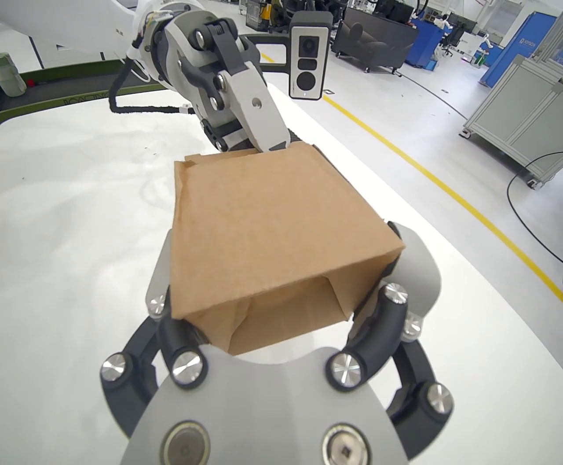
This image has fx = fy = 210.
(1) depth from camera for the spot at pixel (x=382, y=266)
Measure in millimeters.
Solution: Roughly 78 millimeters.
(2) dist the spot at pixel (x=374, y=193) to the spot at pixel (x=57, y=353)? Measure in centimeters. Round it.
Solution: Roughly 44 centimeters.
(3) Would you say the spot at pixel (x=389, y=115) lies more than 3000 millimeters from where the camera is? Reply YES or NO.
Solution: NO.
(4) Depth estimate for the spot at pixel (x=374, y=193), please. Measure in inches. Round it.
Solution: Roughly 14 inches.
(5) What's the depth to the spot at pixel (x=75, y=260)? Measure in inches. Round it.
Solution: Roughly 9 inches.
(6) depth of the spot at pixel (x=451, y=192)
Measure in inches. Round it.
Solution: Roughly 59 inches.
